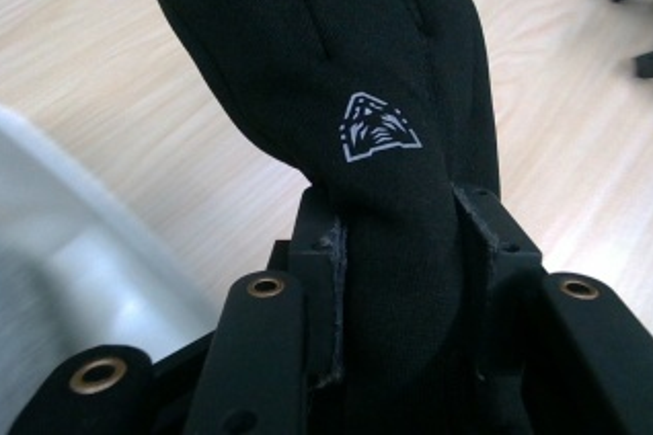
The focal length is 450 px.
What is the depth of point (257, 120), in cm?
9.6
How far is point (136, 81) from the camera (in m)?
0.283
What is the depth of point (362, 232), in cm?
8.5
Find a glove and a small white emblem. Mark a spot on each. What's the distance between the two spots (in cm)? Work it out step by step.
Glove: pixel (331, 56), depth ≈ 9.1 cm
Small white emblem: pixel (378, 128), depth ≈ 8.6 cm
Gap in the image plane ≈ 1.8 cm
Depth gap = 9.1 − 8.6 = 0.5 cm
Distance = √(gap in the image plane² + depth gap²) = √(1.8² + 0.5²) = 1.9 cm
